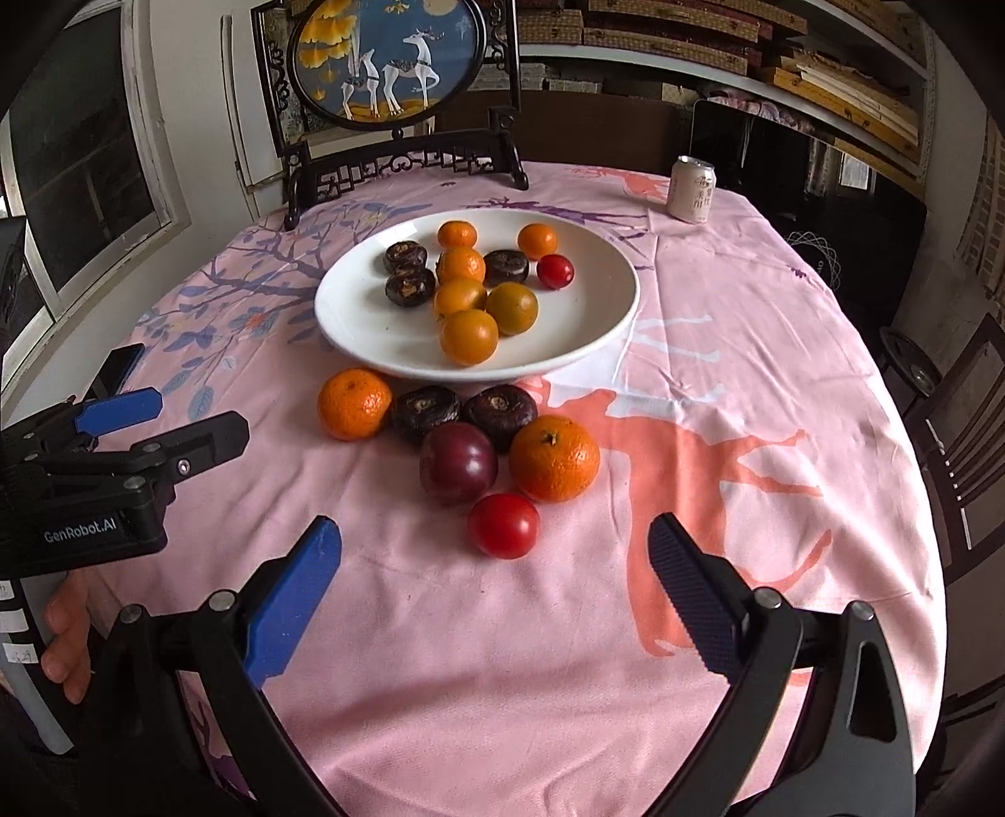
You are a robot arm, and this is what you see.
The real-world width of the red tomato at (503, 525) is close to 3.2cm.
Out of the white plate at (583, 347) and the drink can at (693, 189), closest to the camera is the white plate.
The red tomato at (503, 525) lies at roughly 16.1cm from the camera.
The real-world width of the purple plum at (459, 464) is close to 3.8cm.
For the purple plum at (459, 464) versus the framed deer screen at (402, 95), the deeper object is the framed deer screen.
